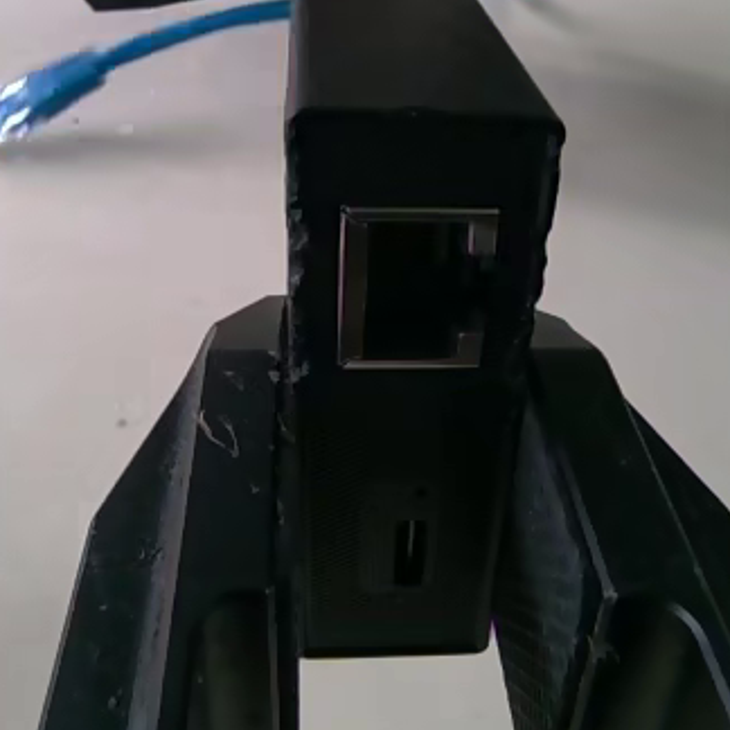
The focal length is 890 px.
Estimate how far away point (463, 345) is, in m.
0.074
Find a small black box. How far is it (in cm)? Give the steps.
Pixel: (422, 136)
Edges: (289, 312), (532, 312)
Apparent size = 532 − 289 = 243 px
Actual size ≈ 2.0 cm
Distance from the camera = focal length × actual size ÷ apparent size = 890 × 2.0 ÷ 243 = 7.3 cm
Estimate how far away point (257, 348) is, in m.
0.082
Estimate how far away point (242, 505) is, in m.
0.064
